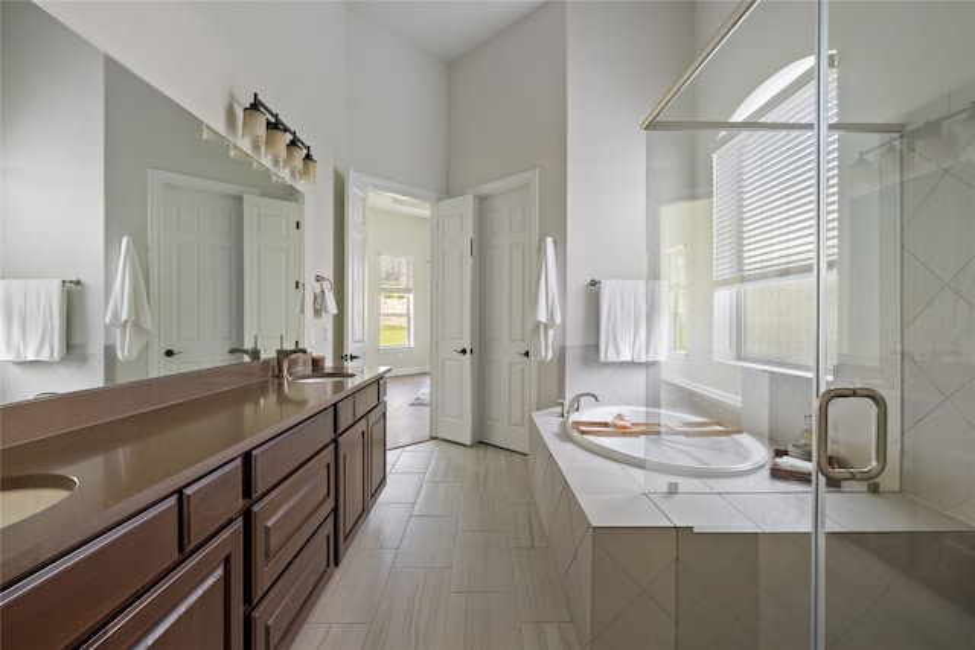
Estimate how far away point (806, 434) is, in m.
1.299
